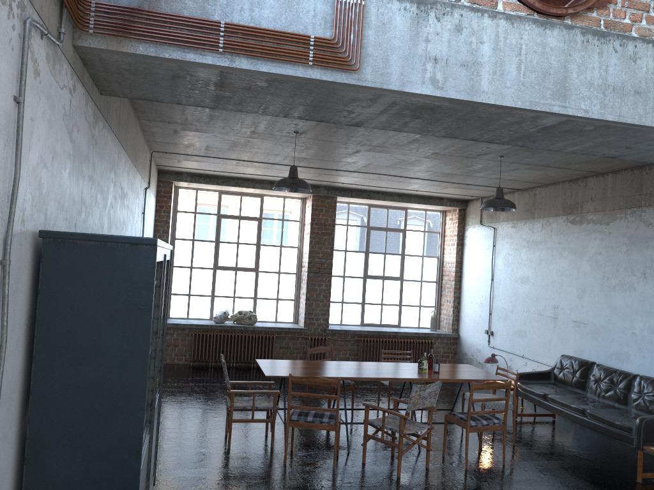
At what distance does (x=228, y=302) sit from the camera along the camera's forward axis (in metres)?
12.5

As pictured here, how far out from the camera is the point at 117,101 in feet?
17.4

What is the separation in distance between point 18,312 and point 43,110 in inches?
40.1

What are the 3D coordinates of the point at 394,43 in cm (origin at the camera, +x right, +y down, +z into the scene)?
(46, -137, 384)

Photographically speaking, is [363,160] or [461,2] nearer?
[461,2]

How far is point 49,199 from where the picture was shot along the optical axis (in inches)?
122

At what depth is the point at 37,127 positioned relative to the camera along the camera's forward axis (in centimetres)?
278

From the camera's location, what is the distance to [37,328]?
281 centimetres

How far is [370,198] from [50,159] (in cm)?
972

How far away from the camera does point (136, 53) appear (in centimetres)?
345

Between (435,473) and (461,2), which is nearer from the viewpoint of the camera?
(461,2)

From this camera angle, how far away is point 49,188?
10.1 feet

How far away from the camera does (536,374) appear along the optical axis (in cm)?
884

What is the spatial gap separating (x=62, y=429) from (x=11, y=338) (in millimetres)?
548

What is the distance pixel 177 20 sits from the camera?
3507 mm

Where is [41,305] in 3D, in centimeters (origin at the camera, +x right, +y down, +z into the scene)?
(-142, 30, 281)

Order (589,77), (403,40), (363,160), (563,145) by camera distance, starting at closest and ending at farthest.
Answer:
(403,40) < (589,77) < (563,145) < (363,160)

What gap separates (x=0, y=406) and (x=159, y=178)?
9.33 m

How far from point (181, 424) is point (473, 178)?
6.25 metres

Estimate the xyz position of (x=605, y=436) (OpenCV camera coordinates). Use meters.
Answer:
(4.00, 2.76, 8.14)

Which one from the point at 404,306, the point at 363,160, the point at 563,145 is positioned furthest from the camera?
the point at 404,306

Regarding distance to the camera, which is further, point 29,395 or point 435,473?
point 435,473

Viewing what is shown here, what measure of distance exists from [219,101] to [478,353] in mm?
9247
